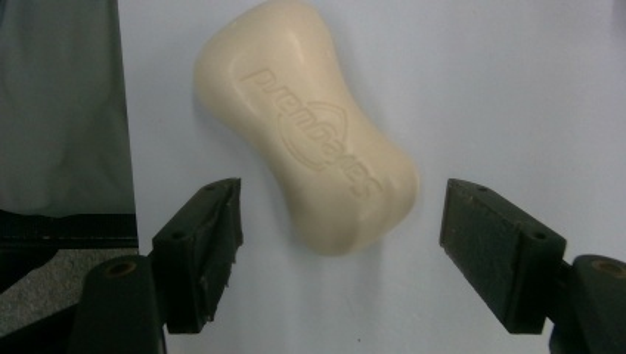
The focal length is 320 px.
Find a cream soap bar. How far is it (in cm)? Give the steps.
Location: (306, 129)
Edge pixels: (232, 21), (386, 231)
Size in the image = sqrt((386 - 232)^2 + (231 - 21)^2) = 260 px
Real size: about 9.1 cm
Depth = focal length * real size / size in the image = 320 * 9.1 / 260 = 11.2 cm
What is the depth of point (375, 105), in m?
0.14
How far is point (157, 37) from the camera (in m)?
0.13
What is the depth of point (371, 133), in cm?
11.3
